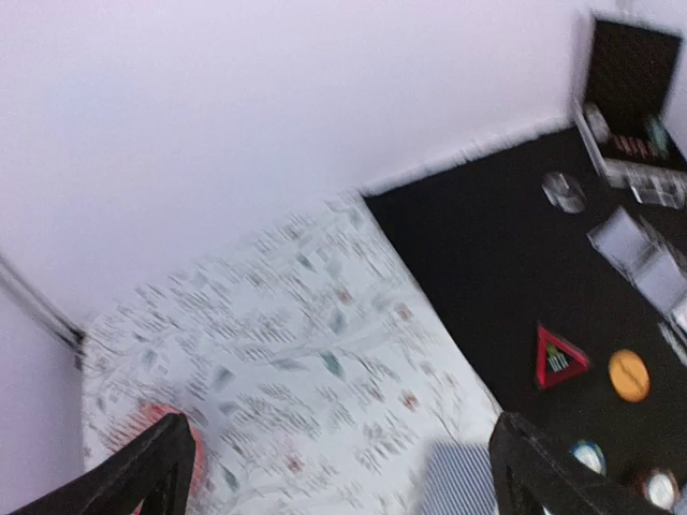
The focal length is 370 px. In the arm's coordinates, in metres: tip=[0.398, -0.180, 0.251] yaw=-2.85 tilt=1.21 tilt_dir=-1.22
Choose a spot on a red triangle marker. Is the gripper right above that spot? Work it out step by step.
Red triangle marker: pixel (561, 362)
Going straight down, the gripper lands at: (387, 502)
Error right in the image: about 0.190 m
Error up in the image: about 0.112 m
Image right, in the arm's axes = (cos(yaw), sin(yaw)) = (cos(-2.85), sin(-2.85)) = (-0.958, -0.287)
Image up, in the arm's axes = (-sin(yaw), cos(yaw)) = (0.287, -0.958)
Move = error right * image right + error up * image up = 0.190 * (-0.958, -0.287) + 0.112 * (0.287, -0.958) = (-0.150, -0.162) m
Target = tip + move = (0.398, -0.180) + (-0.150, -0.162) = (0.248, -0.342) m
Length of the move = sqrt((-0.150)^2 + (-0.162)^2) = 0.221 m
Lined up (within 0.02 m)? 0.221 >= 0.02, so no
